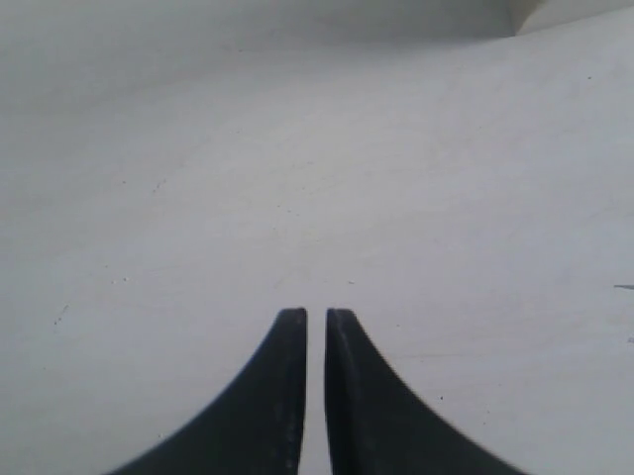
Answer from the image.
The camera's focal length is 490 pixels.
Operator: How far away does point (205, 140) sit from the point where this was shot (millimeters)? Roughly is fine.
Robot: 335
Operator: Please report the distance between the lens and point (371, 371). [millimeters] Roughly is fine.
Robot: 87
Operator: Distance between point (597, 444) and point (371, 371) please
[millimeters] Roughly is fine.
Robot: 290
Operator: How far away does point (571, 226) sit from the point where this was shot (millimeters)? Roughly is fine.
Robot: 299
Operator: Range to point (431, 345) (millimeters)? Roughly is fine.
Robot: 314
